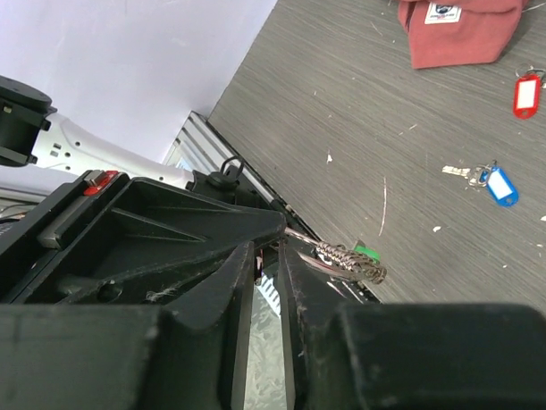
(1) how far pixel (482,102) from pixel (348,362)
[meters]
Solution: 0.470 m
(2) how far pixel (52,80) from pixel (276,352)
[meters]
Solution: 0.603 m
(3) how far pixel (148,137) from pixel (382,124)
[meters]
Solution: 0.520 m
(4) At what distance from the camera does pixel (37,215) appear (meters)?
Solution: 0.146 m
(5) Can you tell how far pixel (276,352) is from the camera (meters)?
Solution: 0.532 m
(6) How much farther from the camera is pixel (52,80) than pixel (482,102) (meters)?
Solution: 0.203 m
